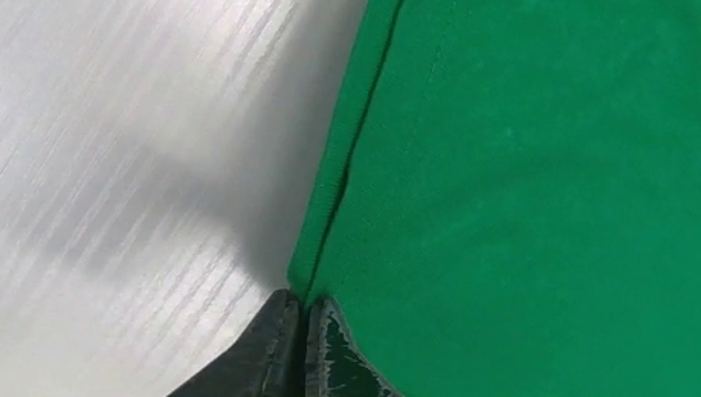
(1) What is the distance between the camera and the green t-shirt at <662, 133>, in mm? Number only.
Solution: 181
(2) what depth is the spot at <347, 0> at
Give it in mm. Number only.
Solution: 161
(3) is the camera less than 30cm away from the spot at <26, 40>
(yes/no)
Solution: yes
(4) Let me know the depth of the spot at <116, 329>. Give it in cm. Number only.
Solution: 17.1
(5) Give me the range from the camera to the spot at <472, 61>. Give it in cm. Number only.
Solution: 16.3
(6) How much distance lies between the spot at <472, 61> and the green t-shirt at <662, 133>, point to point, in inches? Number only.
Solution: 2.4
